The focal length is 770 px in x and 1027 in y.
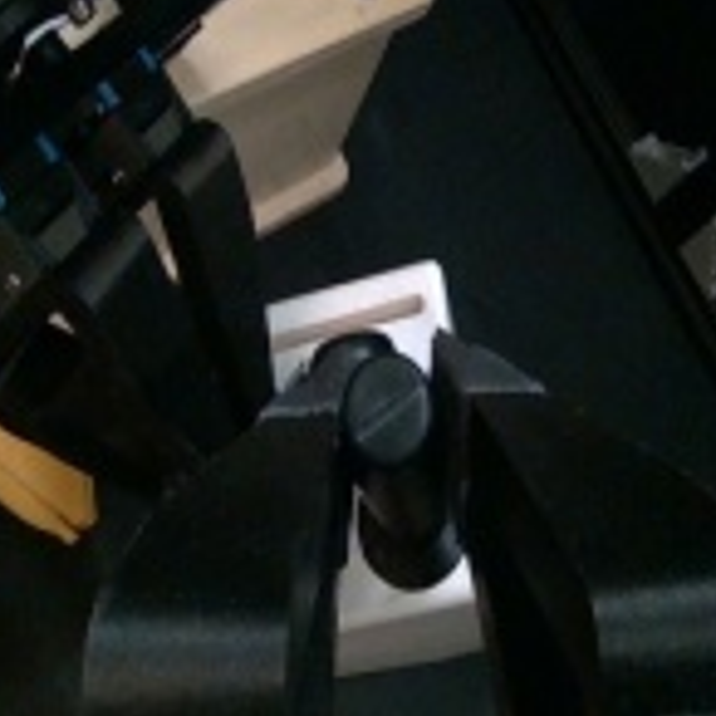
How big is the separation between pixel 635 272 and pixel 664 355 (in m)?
0.035

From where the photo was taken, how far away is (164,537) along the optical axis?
0.273ft

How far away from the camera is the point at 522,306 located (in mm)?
365

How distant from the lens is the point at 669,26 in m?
0.366

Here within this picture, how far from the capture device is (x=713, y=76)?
35.6 cm

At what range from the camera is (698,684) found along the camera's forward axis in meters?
0.073

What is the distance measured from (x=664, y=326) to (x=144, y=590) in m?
0.364

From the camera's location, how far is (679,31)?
0.363 metres

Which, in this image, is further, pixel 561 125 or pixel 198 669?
pixel 561 125

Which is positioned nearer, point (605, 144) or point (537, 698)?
point (537, 698)

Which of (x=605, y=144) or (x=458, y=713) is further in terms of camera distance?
(x=605, y=144)

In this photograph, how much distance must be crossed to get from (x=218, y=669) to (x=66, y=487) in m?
0.204

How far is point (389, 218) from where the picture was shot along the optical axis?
0.354m

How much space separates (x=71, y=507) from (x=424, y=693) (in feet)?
0.456

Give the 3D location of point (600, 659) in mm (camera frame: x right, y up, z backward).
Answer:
(22, -21, -73)

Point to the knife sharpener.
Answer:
(360,331)

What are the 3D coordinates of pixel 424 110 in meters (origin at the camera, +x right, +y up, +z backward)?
(0.033, 0.093, -0.381)

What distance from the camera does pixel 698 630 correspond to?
0.239 feet
